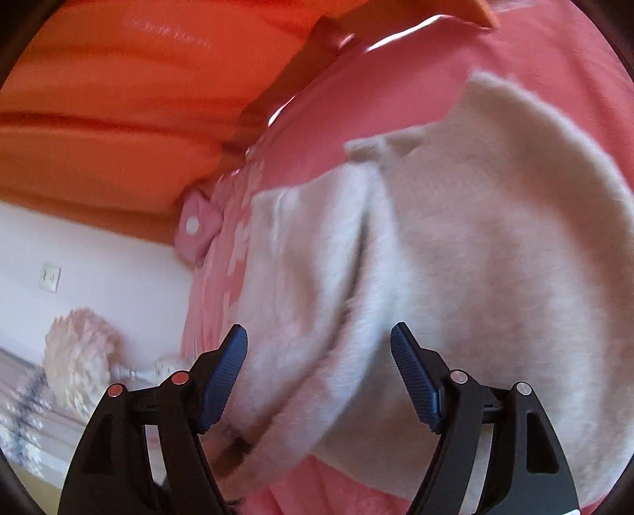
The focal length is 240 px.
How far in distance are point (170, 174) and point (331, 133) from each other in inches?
15.28

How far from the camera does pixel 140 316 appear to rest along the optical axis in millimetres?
637

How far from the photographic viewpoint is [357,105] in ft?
0.852

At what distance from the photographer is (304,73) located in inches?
12.79

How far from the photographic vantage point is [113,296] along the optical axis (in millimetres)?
597

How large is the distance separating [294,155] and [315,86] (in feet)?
0.463

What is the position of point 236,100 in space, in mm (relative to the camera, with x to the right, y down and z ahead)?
(-145, -295, 354)

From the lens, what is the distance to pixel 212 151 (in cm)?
45.1

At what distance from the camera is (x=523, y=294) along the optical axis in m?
0.092

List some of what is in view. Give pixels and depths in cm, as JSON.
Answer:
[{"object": "white garment", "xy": [456, 277], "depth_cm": 12.6}]

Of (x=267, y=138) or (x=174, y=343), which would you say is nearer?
(x=267, y=138)

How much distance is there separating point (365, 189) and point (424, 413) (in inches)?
6.16

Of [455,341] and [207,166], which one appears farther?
[207,166]

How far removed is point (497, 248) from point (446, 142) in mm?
90

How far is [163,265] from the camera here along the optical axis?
2.419 feet

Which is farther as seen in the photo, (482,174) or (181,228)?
(181,228)

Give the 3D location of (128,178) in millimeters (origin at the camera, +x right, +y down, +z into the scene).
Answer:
(-457, -207, 435)

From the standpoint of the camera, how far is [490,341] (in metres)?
0.102
